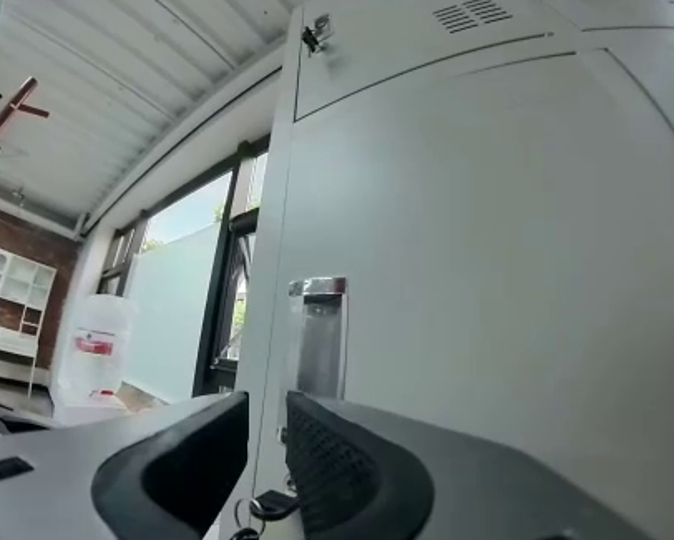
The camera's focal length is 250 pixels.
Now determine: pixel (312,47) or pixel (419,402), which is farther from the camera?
pixel (312,47)
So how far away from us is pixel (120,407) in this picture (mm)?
about 740 mm
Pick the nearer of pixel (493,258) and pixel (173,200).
pixel (493,258)
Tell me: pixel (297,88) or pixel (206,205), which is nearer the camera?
pixel (297,88)
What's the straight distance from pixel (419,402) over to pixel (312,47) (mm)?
about 351 mm
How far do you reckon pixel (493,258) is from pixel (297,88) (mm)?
about 280 mm
